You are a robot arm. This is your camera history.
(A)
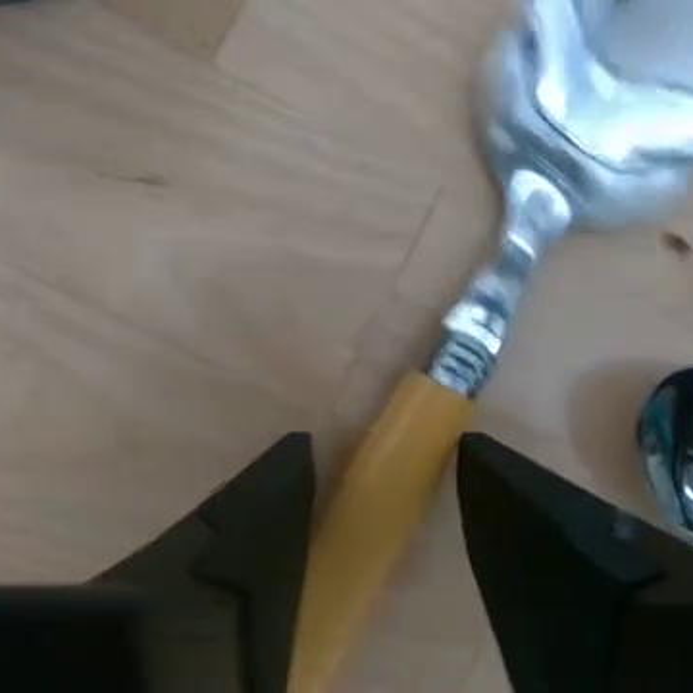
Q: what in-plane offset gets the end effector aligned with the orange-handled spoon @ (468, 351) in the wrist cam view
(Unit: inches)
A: I'd say 0.5 inches to the right and 0.8 inches up.
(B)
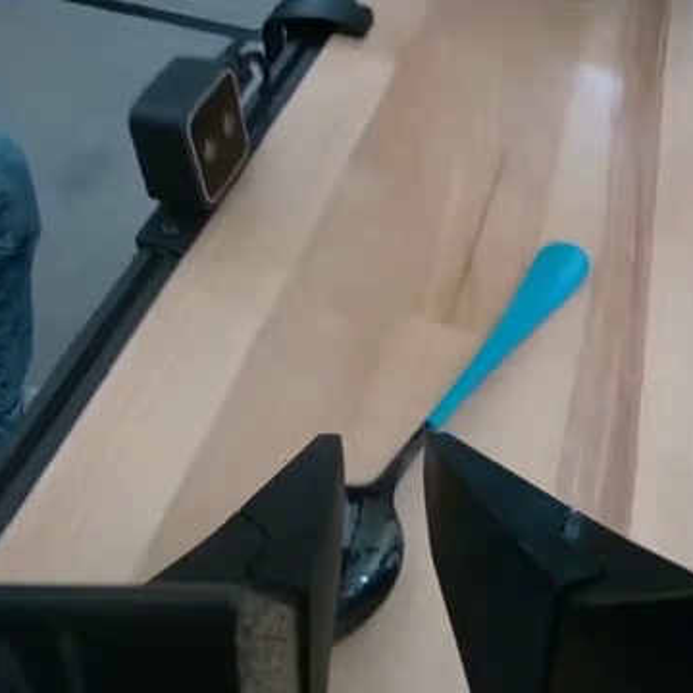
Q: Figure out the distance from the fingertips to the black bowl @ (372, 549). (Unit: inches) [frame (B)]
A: 2.9 inches, roughly.
